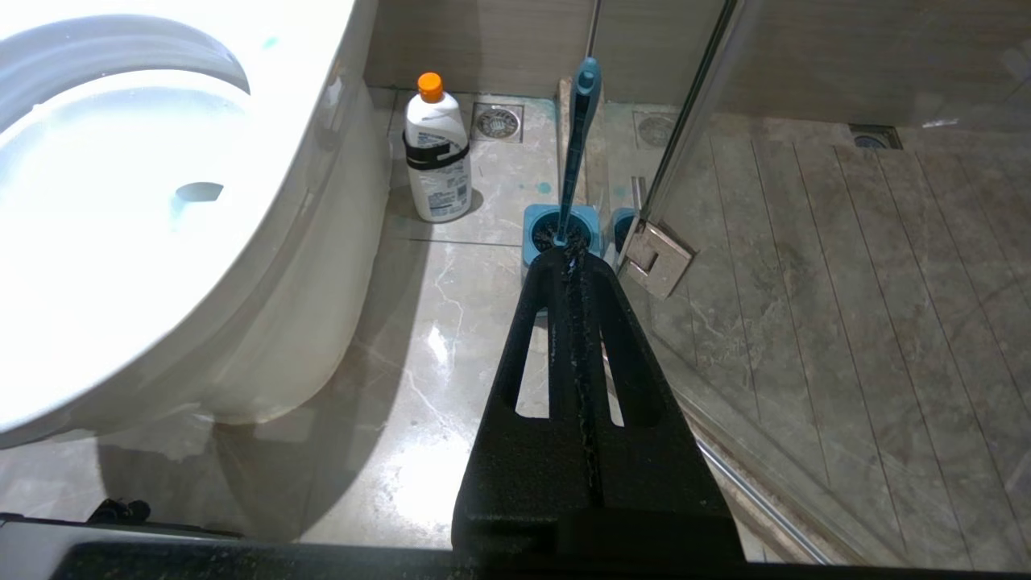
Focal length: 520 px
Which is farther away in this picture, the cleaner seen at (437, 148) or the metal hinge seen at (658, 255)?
the cleaner
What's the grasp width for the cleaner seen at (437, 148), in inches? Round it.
approximately 3 inches
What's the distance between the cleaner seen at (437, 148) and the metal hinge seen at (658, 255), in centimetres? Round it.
approximately 36 centimetres
